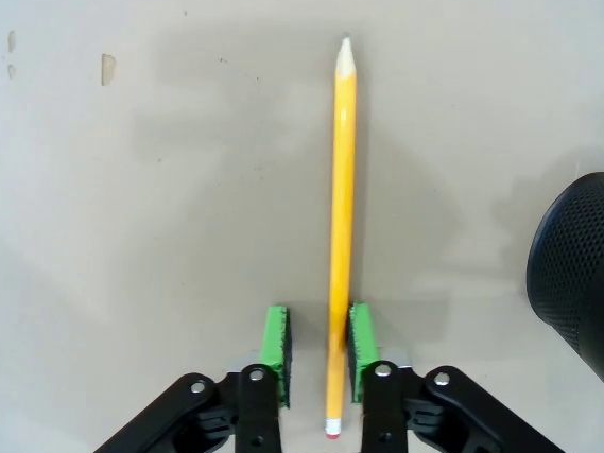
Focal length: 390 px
Of the pencil at pixel column 341, row 211 and pixel column 97, row 423, the more remote from the camera is pixel column 97, row 423.
The holder at pixel column 593, row 286 lies at roughly 10.4 centimetres from the camera.
Pixel column 357, row 271 is at a depth of 15.1 centimetres.
